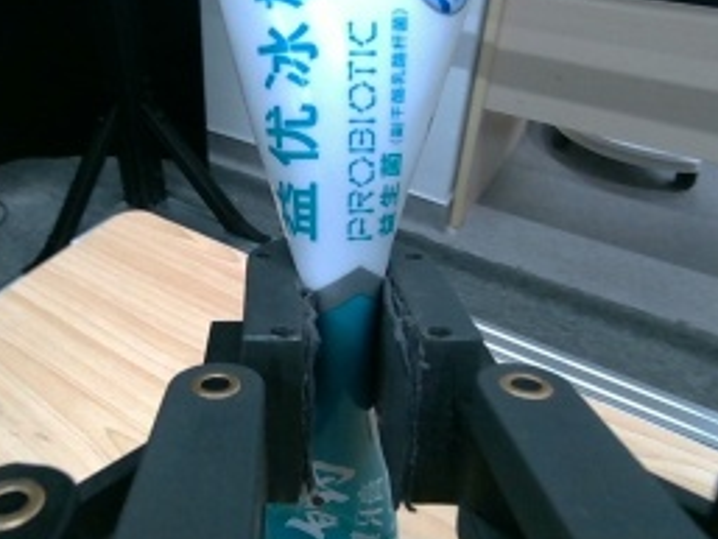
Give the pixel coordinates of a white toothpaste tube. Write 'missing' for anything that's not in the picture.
x=347, y=127

